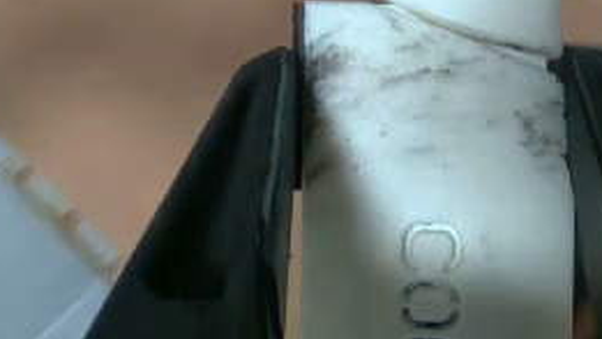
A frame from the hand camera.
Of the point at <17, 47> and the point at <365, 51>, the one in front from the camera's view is the point at <365, 51>.
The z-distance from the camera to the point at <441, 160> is 14.5 cm.
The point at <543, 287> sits 14.3 cm from the camera.
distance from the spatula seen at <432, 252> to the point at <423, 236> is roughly 0.4 cm
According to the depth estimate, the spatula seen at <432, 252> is 14.4 cm from the camera.
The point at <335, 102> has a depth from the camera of 15.0 cm.
